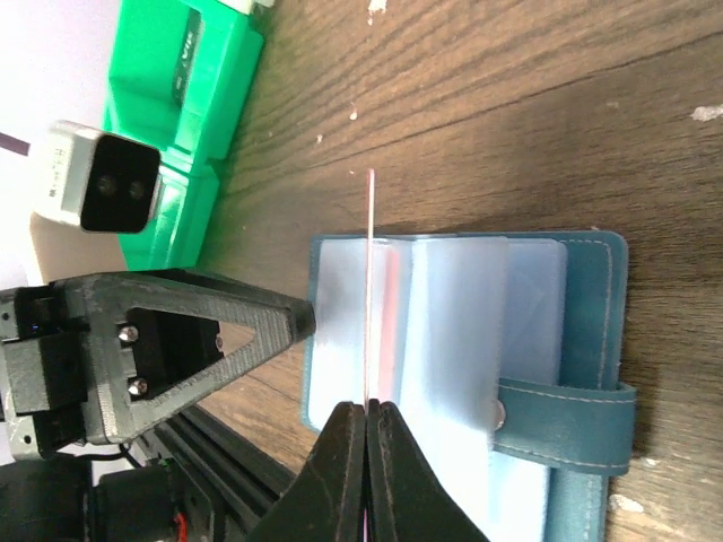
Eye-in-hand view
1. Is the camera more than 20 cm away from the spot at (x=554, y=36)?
no
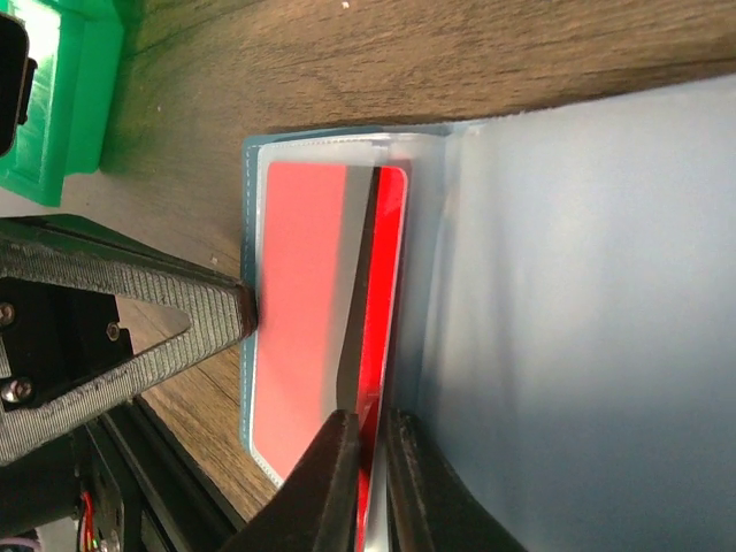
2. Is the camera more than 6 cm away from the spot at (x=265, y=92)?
yes
